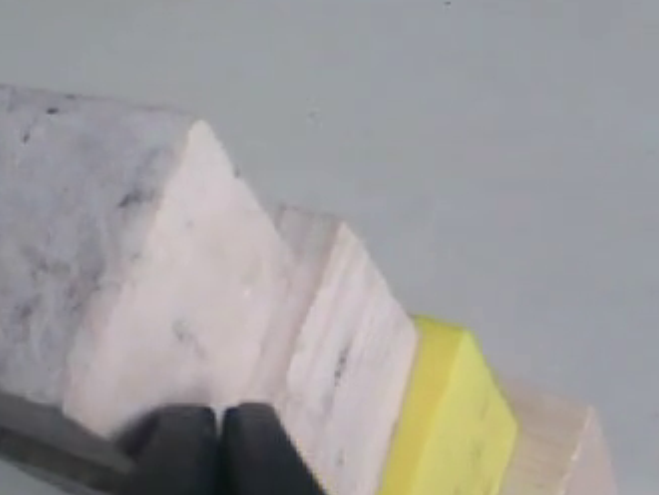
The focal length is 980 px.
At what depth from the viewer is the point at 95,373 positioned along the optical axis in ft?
0.356

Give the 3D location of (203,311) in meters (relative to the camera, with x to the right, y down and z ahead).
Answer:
(-0.016, 0.008, 0.126)

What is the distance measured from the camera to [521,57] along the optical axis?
1.238 ft

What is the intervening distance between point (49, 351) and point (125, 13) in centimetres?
37.4

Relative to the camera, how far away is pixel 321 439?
15.7 centimetres

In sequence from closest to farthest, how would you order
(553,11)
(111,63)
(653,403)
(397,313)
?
1. (397,313)
2. (653,403)
3. (553,11)
4. (111,63)

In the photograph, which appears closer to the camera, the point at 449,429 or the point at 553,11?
the point at 449,429

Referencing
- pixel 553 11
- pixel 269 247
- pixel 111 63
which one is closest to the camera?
pixel 269 247

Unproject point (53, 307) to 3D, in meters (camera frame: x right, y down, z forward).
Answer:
(-0.032, 0.007, 0.111)

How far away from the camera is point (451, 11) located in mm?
397

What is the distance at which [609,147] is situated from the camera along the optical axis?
351 mm

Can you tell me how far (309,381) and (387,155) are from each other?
0.235m

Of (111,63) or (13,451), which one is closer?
(13,451)

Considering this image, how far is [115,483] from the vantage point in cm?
13.8

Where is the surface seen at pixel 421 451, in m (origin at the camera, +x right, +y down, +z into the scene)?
(0.016, 0.037, 0.184)

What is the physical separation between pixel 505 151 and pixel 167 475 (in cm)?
28.3

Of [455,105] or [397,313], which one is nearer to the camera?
[397,313]

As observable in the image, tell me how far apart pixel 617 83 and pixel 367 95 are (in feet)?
0.297

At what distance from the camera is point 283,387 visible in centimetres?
14.3

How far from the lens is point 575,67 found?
0.369 metres

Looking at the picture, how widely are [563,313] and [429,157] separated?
0.077 m

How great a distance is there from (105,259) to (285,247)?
0.128ft

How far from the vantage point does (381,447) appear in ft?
0.596
